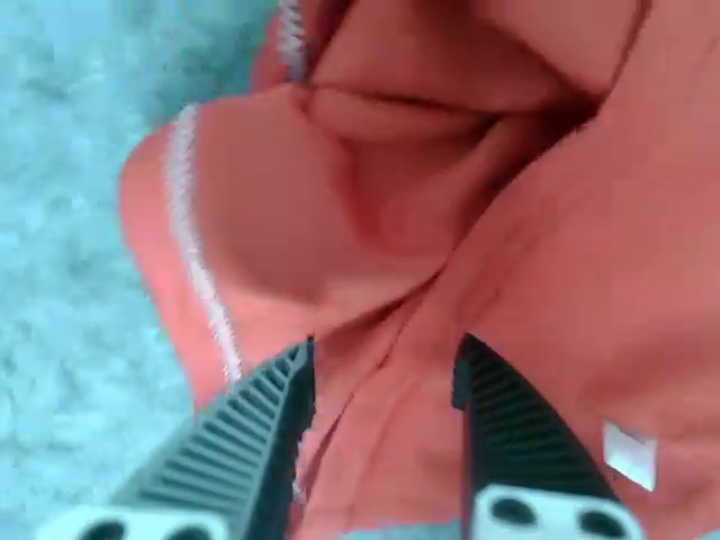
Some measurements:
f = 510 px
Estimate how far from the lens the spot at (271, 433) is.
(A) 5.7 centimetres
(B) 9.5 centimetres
(B) 9.5 centimetres
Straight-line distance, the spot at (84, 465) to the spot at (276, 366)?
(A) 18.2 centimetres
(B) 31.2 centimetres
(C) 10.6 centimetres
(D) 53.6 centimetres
(C) 10.6 centimetres
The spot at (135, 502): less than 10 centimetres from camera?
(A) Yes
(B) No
(A) Yes
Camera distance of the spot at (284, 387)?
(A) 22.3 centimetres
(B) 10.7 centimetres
(B) 10.7 centimetres
